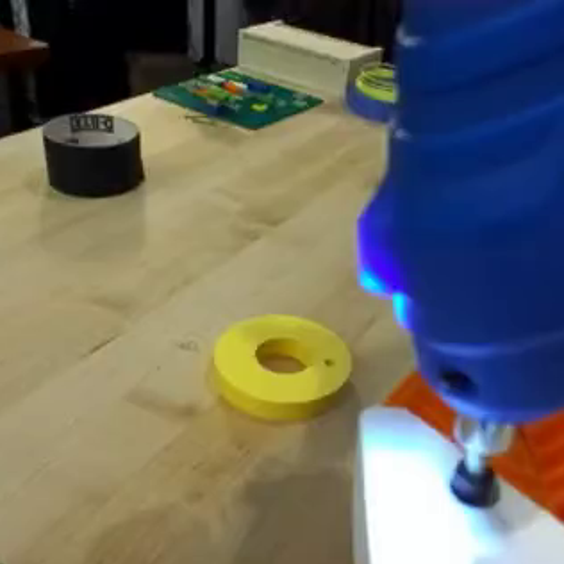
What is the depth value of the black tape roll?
0.570 m

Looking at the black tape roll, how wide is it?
0.082 m

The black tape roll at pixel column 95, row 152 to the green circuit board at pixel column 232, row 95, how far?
0.338 m

